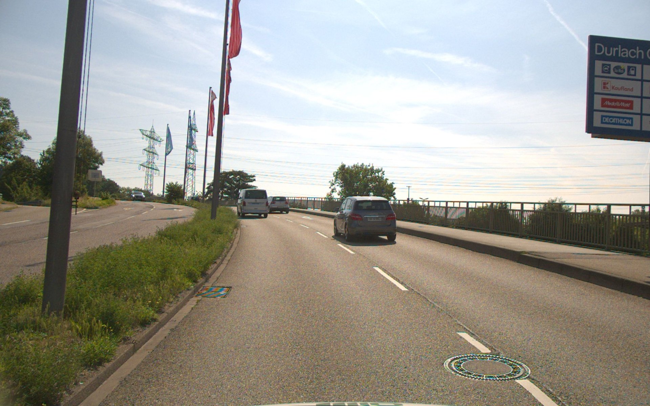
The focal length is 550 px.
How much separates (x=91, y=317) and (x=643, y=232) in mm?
12713

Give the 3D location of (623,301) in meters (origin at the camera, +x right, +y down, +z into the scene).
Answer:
(4.37, 1.45, 8.14)

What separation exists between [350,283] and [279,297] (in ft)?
5.94

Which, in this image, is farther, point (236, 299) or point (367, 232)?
point (367, 232)

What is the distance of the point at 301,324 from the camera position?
260 inches

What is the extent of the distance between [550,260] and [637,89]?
393cm

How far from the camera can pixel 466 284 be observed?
9.84 m

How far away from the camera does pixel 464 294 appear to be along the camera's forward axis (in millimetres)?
8880

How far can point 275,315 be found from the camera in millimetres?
7309

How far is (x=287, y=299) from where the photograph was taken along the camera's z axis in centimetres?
847

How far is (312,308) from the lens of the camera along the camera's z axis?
7768mm

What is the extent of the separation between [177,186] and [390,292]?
223 feet

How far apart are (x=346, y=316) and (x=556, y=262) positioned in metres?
6.13

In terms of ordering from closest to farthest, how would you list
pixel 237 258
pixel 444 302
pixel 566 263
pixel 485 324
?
pixel 485 324 < pixel 444 302 < pixel 566 263 < pixel 237 258

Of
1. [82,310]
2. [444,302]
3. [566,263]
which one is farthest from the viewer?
[566,263]

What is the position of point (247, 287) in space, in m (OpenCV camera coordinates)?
(-1.45, 1.47, 9.63)

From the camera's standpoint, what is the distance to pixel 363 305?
26.2 feet

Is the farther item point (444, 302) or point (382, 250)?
point (382, 250)

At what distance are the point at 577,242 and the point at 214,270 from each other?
10794mm

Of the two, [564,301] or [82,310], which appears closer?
[82,310]

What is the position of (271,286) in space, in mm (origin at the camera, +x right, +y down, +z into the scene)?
(-1057, 1471, 9720)

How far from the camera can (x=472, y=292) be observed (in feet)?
29.6

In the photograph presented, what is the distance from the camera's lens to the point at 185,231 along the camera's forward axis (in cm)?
1598
